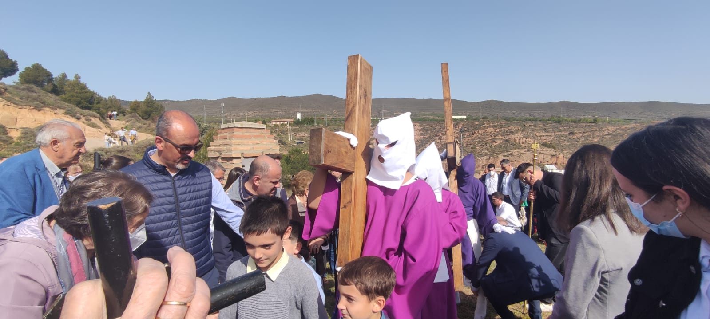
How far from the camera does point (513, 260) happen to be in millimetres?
3371

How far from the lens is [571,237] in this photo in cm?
198

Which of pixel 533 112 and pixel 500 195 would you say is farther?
pixel 533 112

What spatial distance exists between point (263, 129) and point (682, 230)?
9.69 m

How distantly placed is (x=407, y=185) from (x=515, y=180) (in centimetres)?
618

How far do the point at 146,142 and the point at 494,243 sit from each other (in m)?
30.3

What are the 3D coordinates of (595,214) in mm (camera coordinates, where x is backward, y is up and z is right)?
(-1962, -307, 1328)

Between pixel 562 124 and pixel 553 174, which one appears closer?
pixel 553 174

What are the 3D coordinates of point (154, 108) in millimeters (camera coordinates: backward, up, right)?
(-48281, 6888, -27312)

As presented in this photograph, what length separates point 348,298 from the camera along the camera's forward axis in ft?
6.77

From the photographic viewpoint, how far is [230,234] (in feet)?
10.5

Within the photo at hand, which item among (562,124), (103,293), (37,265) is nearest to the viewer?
(103,293)

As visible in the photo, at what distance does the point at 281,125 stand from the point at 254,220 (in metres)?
45.8

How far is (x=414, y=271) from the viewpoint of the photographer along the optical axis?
2.12 meters

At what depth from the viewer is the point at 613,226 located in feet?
6.24

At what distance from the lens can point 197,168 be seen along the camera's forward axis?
2.80m

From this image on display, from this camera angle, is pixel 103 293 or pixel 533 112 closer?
pixel 103 293

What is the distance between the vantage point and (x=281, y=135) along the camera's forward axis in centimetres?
3753

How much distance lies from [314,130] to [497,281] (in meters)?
2.66

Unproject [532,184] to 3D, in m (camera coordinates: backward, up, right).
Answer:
(-5.19, -0.36, 2.59)

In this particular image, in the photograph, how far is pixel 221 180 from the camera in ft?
20.9

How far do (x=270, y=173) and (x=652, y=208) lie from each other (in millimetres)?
2953

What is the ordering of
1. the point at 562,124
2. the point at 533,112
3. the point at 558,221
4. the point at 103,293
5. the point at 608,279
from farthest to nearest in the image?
the point at 533,112 → the point at 562,124 → the point at 558,221 → the point at 608,279 → the point at 103,293
